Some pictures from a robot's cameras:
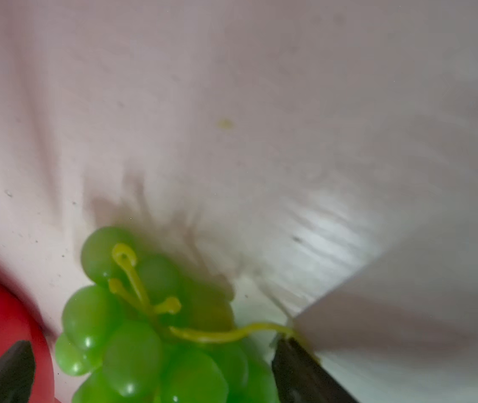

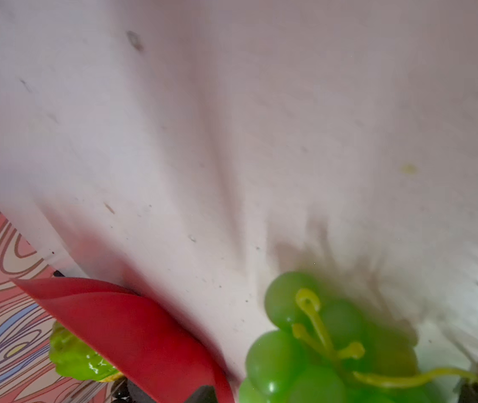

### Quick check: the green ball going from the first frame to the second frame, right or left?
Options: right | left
right

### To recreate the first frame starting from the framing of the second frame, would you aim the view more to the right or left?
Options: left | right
right

